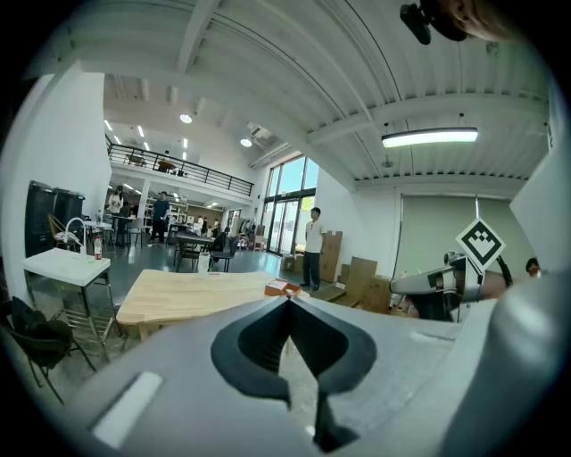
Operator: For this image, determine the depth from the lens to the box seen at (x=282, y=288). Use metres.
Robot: Roughly 1.11 m.
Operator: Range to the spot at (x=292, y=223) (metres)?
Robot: The camera is 5.13 m from the spot at (x=292, y=223).
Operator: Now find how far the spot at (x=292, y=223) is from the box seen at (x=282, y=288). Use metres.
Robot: It comes to 4.10 m.
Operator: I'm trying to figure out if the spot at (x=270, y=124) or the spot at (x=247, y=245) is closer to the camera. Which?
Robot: The spot at (x=270, y=124) sits closer.
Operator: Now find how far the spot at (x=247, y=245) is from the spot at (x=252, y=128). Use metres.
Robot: They're about 4.92 m apart.
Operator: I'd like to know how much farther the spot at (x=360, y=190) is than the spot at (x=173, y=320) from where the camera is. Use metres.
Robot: Around 2.55 m deeper.
